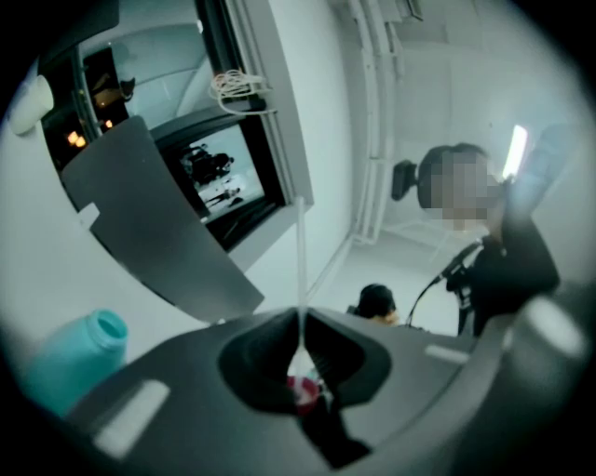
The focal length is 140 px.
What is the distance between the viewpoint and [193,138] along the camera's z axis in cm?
61.2

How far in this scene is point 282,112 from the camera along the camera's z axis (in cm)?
69.8

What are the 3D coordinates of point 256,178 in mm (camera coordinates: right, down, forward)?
(-381, -539, 1161)

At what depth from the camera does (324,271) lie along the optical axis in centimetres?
184.6

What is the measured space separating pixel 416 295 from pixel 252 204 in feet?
7.59

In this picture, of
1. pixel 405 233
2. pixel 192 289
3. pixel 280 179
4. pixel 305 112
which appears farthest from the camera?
pixel 405 233

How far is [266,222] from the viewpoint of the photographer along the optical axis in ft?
3.45

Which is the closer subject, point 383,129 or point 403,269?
point 383,129

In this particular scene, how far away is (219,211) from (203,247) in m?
0.80

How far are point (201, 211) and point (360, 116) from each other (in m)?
1.90

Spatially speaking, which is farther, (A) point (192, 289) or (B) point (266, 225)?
(B) point (266, 225)

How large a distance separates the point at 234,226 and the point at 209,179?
1.297 feet

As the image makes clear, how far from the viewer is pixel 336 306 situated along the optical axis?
171.7cm

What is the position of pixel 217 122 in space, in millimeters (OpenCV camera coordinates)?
(-453, -645, 575)

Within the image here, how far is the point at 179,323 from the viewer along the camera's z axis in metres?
0.29

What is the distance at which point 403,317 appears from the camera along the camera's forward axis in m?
1.37

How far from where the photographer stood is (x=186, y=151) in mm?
659
